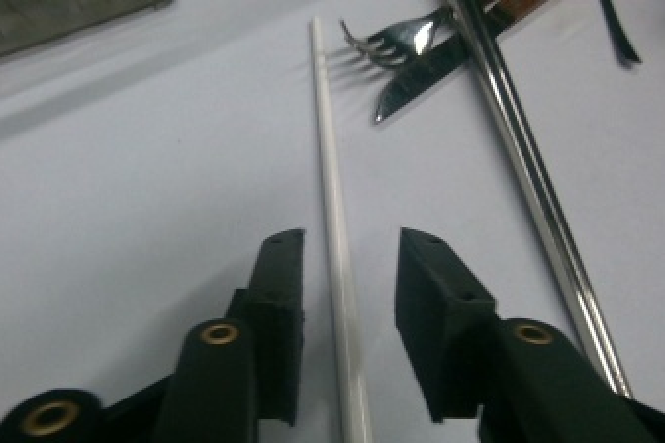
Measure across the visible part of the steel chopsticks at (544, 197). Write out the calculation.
True size ≈ 1.3 cm
Opposite edges: (526, 205), (556, 193)
Size in pixels = √((556 - 526)² + (205 - 193)²) = 32 px
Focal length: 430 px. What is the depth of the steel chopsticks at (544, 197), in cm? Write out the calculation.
Distance from the camera = focal length · true size / size in pixels = 430 · 1.3 / 32 = 17.5 cm
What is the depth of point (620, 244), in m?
0.163
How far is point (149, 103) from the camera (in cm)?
15.5
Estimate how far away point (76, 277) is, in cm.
11.9
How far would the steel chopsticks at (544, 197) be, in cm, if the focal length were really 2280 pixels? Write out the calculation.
Distance from the camera = focal length · true size / size in pixels = 2280 · 1.3 / 32 = 92.6 cm
